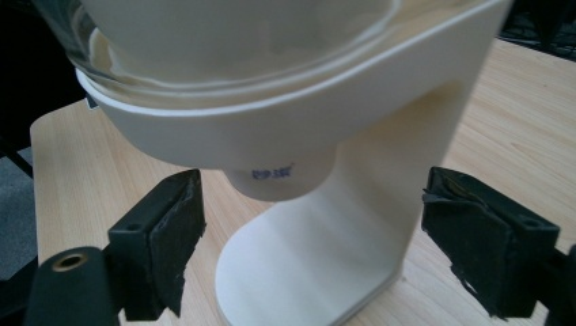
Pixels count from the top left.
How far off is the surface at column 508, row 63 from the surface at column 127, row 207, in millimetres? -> About 480 millimetres.
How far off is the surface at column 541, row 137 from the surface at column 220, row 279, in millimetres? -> About 324 millimetres.
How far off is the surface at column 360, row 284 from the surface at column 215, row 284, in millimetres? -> About 104 millimetres.
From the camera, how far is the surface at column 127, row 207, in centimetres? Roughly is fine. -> 29 centimetres from the camera.
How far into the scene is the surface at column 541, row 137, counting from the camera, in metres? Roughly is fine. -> 0.29 metres.
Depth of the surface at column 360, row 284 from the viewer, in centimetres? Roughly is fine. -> Looks like 20 centimetres.
